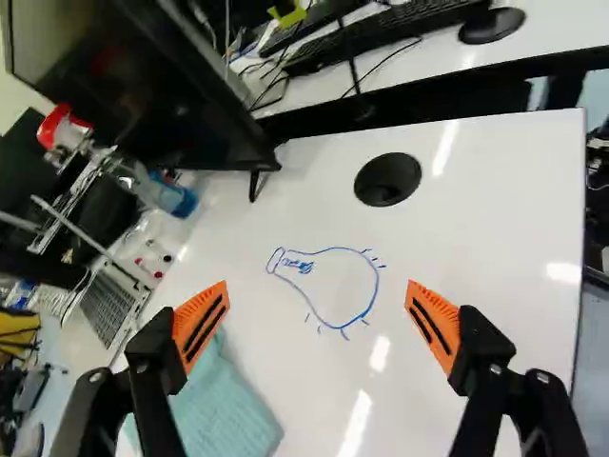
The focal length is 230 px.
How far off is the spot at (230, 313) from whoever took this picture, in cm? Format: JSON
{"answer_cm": 33}
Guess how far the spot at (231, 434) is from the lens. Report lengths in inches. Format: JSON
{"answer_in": 9}
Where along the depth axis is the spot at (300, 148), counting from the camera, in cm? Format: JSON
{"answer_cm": 43}
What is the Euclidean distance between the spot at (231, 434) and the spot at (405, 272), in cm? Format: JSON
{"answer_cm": 25}
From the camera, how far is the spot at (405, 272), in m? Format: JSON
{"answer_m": 0.23}
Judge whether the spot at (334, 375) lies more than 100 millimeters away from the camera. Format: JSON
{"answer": true}
